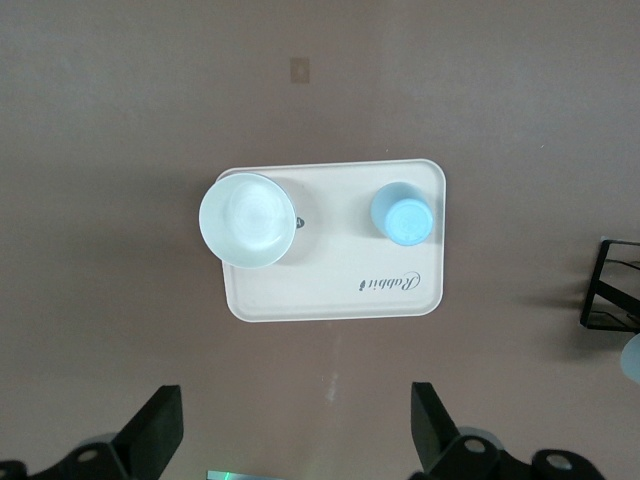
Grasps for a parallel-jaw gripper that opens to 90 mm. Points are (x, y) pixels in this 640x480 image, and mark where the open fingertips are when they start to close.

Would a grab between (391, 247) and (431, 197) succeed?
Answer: Yes

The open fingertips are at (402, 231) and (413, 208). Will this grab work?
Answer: No

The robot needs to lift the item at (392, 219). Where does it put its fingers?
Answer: [[378, 239], [428, 193]]

